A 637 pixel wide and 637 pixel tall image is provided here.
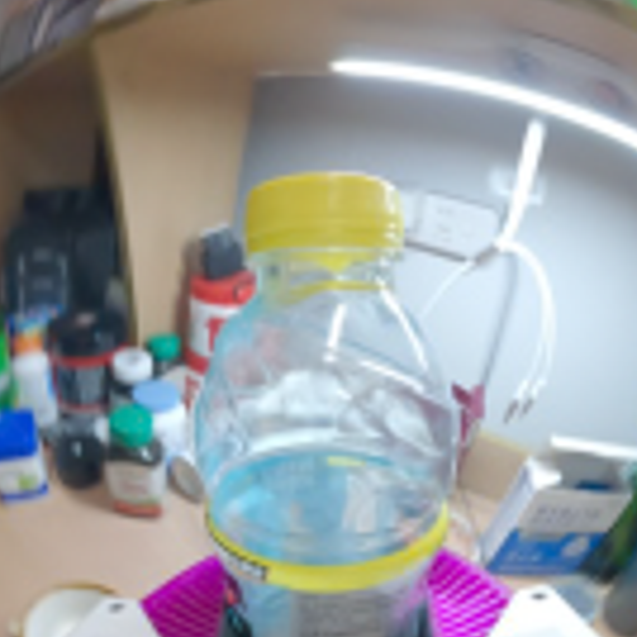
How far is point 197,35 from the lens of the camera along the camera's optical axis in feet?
0.972

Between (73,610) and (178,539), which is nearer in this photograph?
(73,610)

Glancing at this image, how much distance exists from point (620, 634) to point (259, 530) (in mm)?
473

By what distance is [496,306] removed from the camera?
531 mm

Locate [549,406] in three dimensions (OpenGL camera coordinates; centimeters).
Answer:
(32.8, -11.5, -51.6)

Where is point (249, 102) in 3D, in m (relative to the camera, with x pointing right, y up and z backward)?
(-0.094, 0.300, -0.508)

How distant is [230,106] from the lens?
18.97 inches

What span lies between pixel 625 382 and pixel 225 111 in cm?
64.3

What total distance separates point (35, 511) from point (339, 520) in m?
0.415

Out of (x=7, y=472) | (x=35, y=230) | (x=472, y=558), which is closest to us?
(x=7, y=472)

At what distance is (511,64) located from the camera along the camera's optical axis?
20.1 cm

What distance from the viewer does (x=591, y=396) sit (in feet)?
1.582

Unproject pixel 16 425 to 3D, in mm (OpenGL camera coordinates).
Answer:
(-305, -94, -324)

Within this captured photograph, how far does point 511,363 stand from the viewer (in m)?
0.538

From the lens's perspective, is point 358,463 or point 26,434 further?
point 26,434

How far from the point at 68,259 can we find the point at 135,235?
0.169 metres

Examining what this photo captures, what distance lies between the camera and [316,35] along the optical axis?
0.923 ft

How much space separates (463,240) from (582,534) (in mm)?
389

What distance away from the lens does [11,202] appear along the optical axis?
54.8cm

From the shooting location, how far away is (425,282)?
1.836 feet

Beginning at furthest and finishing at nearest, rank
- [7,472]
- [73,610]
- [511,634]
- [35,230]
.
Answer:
[35,230], [7,472], [73,610], [511,634]

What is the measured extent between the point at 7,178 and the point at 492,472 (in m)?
0.870

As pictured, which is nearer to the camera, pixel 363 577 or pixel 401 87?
pixel 363 577
